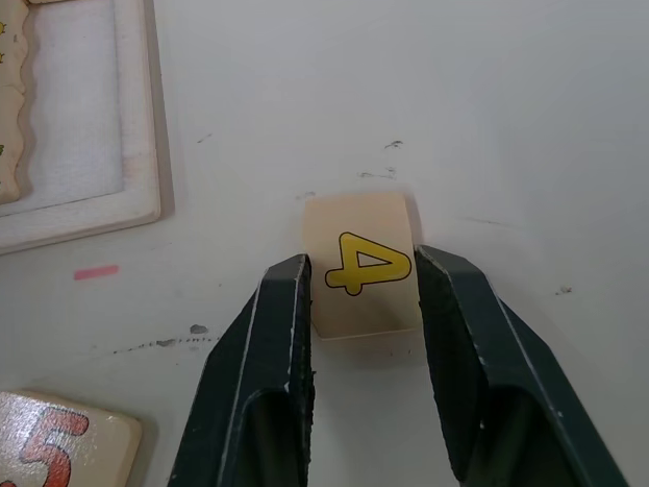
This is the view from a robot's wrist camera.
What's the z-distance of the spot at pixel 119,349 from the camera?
97 millimeters
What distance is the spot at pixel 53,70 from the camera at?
119 millimeters
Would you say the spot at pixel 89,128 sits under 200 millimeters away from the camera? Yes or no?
Yes
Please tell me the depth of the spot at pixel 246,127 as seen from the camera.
115 millimeters
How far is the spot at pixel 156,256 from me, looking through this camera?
104 millimeters
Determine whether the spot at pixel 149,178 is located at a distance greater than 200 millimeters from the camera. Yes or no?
No
